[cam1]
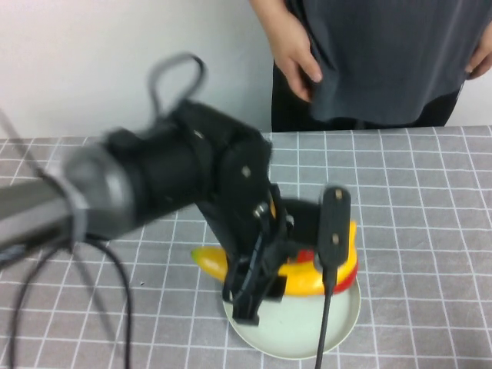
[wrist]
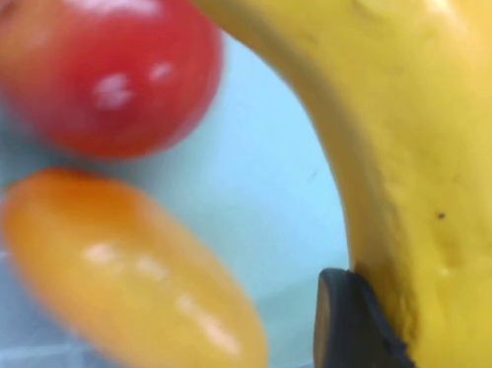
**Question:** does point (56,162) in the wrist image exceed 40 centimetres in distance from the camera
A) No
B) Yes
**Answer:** A) No

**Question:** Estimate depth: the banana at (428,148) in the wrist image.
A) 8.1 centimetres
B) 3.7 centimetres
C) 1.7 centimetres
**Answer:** A) 8.1 centimetres

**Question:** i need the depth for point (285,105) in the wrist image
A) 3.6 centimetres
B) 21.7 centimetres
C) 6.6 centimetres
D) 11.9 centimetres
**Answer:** B) 21.7 centimetres

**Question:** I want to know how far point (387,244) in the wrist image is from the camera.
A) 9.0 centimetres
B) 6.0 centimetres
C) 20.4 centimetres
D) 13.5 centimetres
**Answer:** A) 9.0 centimetres

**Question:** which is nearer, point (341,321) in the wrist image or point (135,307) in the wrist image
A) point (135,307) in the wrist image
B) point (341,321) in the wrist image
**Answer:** B) point (341,321) in the wrist image

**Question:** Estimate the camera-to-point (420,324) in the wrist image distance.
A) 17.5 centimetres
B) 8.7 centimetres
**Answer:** B) 8.7 centimetres

